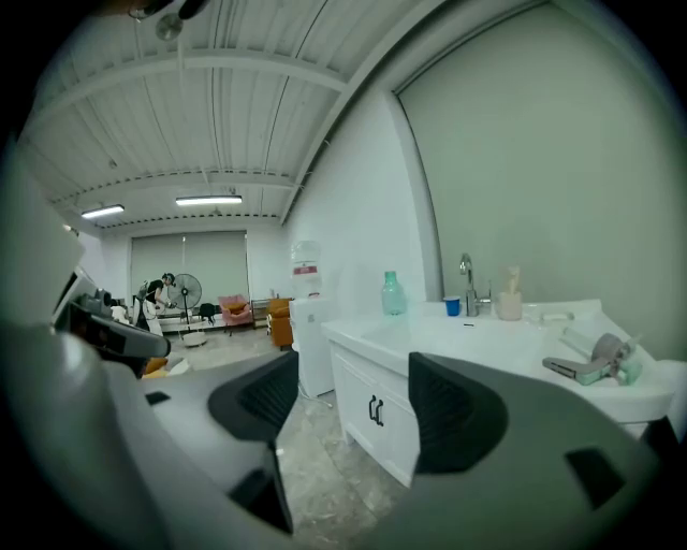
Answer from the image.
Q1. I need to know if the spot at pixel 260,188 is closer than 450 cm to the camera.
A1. yes

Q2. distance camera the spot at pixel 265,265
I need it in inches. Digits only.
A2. 153.0

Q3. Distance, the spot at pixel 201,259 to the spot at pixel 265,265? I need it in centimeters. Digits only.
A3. 173.1

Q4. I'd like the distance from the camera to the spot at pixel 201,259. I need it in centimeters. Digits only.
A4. 328.6

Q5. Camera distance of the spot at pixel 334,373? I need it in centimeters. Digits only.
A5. 73.3

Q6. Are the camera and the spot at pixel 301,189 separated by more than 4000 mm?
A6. no

